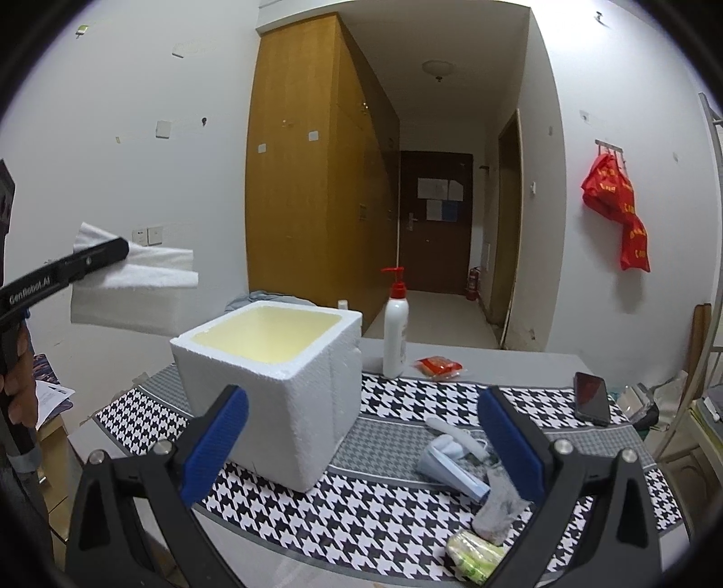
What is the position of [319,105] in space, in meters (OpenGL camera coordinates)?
(-0.246, 1.174, -1.281)

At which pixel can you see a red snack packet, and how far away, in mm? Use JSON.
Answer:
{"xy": [440, 366], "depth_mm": 495}

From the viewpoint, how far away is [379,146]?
8.014 ft

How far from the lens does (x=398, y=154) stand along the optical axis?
11.328 feet

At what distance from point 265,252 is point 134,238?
86.9 centimetres

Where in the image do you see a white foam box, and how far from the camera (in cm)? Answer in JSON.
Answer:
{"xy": [271, 380], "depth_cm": 20.7}

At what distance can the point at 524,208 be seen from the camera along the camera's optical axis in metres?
1.690

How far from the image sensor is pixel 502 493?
22.3cm

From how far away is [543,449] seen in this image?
0.063m

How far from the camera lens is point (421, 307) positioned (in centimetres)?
332.4

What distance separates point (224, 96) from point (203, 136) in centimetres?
32.8

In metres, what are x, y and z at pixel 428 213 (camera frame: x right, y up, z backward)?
(0.930, 1.334, -3.667)

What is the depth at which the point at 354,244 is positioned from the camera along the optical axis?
201.6 cm

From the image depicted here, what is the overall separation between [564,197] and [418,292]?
116.74 inches

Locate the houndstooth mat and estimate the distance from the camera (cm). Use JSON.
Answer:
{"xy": [361, 520], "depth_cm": 22.6}

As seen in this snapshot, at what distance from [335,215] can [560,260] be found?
50.98 inches

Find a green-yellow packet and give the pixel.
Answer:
[474,554]

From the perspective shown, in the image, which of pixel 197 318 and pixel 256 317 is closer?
pixel 256 317

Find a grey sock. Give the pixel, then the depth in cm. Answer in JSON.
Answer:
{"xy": [499, 506], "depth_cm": 20.5}

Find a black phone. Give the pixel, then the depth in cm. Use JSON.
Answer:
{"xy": [591, 398], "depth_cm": 36.0}

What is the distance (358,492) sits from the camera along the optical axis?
0.860ft

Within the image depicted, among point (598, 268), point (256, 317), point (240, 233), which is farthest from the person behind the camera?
point (240, 233)

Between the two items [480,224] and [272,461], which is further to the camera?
[480,224]
